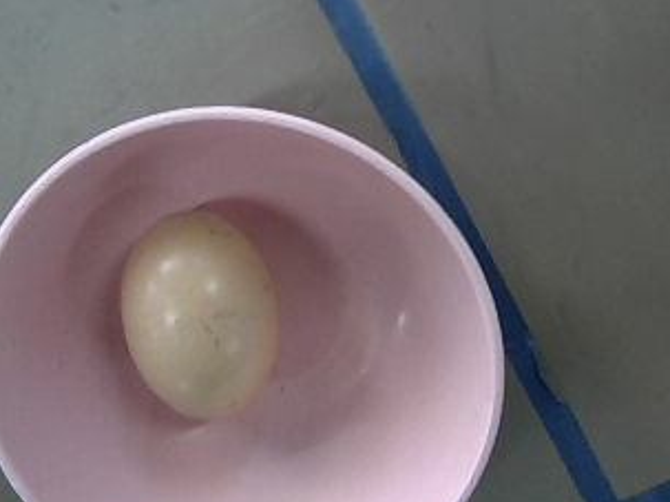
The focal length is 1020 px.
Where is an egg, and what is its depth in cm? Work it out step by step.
Location: (197, 286)
Edges: (180, 213), (221, 417)
Apparent size = sqrt((221 - 180)^2 + (417 - 213)^2) = 208 px
Physical size ≈ 5.7 cm
Distance = focal length * physical size / apparent size = 1020 * 5.7 / 208 = 28.0 cm
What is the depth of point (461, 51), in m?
0.292
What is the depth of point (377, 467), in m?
0.285
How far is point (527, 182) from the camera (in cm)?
29.9
